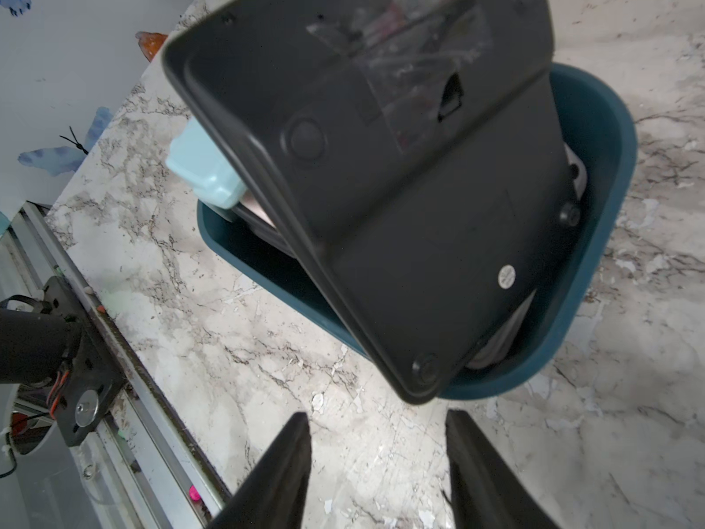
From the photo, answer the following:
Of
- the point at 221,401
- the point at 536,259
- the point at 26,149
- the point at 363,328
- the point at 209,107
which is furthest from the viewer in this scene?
the point at 26,149

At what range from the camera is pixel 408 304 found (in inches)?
4.01

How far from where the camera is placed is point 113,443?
0.275 metres

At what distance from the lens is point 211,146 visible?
0.393ft

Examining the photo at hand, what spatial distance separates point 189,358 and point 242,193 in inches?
8.54

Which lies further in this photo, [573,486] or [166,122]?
[166,122]

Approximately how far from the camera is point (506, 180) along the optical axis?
0.356 ft

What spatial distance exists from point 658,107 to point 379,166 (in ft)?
0.707

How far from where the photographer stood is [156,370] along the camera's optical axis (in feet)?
0.939

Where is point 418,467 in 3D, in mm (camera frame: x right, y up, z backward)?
(40, -113, -176)

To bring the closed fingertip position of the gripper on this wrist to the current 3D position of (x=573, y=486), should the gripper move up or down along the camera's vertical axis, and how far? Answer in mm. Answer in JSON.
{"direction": "down", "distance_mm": 56}

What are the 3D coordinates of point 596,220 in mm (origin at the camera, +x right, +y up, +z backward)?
(104, 17, -119)

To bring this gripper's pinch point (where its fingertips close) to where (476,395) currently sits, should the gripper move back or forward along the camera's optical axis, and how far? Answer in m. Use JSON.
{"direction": "forward", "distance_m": 0.021}

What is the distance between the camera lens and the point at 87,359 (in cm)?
30.5

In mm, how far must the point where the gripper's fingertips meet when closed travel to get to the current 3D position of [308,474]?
25

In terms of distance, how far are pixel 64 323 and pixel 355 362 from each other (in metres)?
0.313

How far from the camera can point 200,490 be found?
0.751ft

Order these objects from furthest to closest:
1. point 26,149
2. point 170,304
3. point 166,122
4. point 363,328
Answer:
1. point 26,149
2. point 166,122
3. point 170,304
4. point 363,328

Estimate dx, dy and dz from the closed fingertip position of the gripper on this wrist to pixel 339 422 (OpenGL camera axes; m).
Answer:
(-0.015, -0.050, -0.107)

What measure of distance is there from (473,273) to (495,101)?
5.6 cm

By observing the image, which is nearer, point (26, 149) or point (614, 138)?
point (614, 138)

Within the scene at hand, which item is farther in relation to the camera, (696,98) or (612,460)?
(696,98)

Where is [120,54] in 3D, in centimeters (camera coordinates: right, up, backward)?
(-37.2, 31.5, -50.0)

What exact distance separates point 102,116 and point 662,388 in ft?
2.428

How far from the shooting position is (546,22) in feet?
0.334

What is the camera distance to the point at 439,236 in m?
0.101
